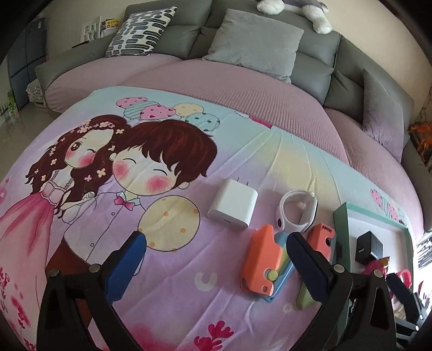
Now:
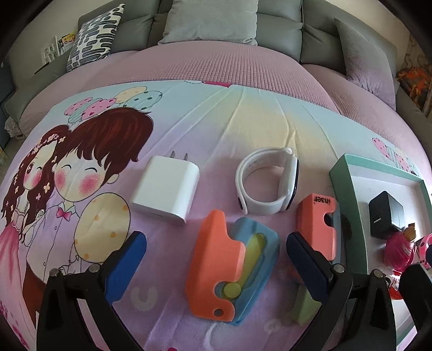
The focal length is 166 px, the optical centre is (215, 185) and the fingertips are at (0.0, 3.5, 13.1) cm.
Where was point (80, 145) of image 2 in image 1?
[144, 144]
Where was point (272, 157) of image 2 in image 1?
[300, 196]
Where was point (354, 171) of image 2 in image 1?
[350, 214]
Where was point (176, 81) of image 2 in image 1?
[227, 109]
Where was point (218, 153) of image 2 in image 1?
[264, 185]
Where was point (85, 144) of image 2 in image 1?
[150, 145]
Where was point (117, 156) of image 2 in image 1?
[187, 167]
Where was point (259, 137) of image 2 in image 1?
[291, 178]
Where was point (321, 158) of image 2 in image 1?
[329, 202]
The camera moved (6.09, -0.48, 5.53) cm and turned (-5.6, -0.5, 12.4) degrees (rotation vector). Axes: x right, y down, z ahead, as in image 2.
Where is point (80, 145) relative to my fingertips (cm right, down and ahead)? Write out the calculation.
In image 1: (144, 144)
Lens distortion: too large to triangulate
Depth: about 15.4 cm
Right of the camera: about -17.2 cm
Down from the camera: about -5.1 cm
Offset = (right, down, depth) - fingertips = (-17.2, -5.1, 15.4) - (0.0, 3.5, 13.1) = (-17.2, -8.6, 2.3) cm
Between the fingers? no
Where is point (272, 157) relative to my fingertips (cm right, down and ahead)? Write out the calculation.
In image 1: (300, 196)
Lens distortion: too large to triangulate
Depth: about 13.6 cm
Right of the camera: about 4.9 cm
Down from the camera: about -2.5 cm
Offset = (right, down, depth) - fingertips = (4.9, -2.5, 13.6) - (0.0, 3.5, 13.1) = (4.9, -6.0, 0.5) cm
Between the fingers? no
